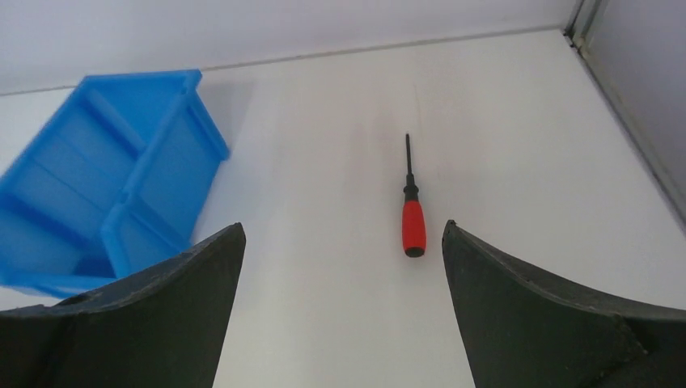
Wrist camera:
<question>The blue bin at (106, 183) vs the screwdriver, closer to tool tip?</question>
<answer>screwdriver</answer>
